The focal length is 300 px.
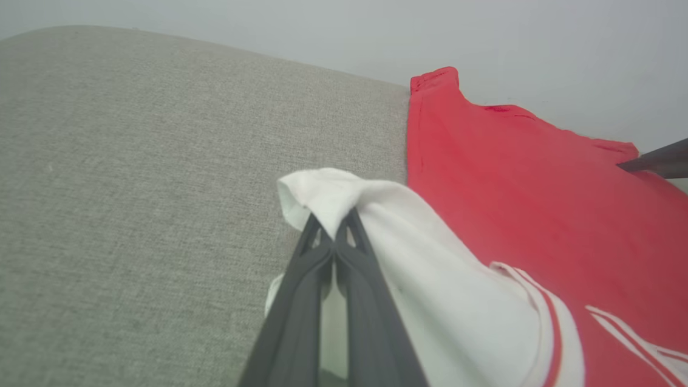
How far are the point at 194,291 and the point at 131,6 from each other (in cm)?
55.8

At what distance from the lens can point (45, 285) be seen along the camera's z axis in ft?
0.38

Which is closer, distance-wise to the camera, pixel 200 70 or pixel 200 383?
pixel 200 383

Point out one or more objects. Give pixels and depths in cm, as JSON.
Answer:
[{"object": "pale wall", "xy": [321, 14], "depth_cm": 46.3}]

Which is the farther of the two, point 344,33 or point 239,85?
point 344,33

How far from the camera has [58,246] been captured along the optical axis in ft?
0.42

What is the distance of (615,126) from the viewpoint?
0.58m

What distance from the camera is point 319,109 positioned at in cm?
26.1

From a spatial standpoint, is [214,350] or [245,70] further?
[245,70]

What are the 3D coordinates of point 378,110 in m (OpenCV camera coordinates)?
(0.032, -0.080, 0.286)

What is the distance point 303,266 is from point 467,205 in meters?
0.17

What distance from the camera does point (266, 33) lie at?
485 millimetres

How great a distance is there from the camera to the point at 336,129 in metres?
0.24

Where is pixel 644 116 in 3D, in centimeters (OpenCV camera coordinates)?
(60.7, -15.4, 56.8)

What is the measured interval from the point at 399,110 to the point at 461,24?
0.933ft

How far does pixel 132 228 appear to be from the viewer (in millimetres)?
142

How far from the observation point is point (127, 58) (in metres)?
0.26

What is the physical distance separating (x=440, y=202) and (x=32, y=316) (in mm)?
213
